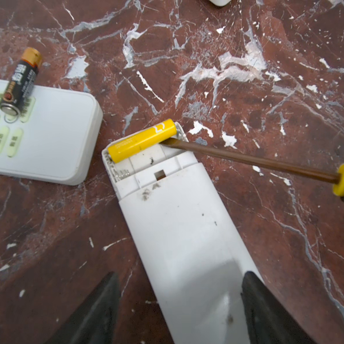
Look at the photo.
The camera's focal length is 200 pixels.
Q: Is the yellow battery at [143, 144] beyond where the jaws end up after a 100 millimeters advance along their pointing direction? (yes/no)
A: No.
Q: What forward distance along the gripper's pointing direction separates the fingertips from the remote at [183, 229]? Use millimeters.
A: 19
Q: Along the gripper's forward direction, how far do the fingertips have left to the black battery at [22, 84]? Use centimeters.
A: 6.2
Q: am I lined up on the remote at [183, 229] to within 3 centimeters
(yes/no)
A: Yes.
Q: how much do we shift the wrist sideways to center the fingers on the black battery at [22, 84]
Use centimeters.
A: 9.0 to the left
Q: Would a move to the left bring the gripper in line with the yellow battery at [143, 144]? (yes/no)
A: Yes.
